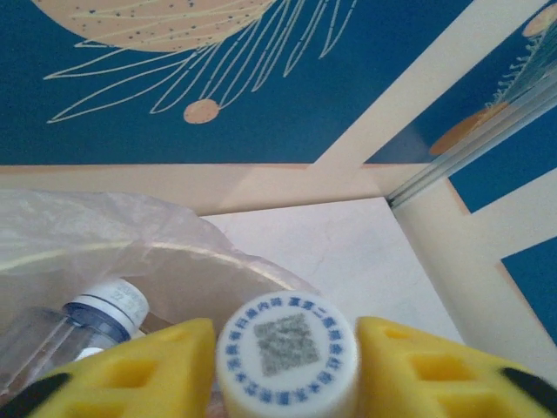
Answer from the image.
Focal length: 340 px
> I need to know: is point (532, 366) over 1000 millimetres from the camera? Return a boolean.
False
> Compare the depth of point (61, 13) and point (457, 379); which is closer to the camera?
Point (457, 379)
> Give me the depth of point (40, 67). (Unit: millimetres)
236 millimetres
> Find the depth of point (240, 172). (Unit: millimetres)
477 millimetres
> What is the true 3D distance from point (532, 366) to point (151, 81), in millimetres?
850 millimetres
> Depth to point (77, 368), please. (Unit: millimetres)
65 millimetres
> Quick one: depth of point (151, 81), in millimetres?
283 millimetres
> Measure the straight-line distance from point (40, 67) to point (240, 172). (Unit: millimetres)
271 millimetres
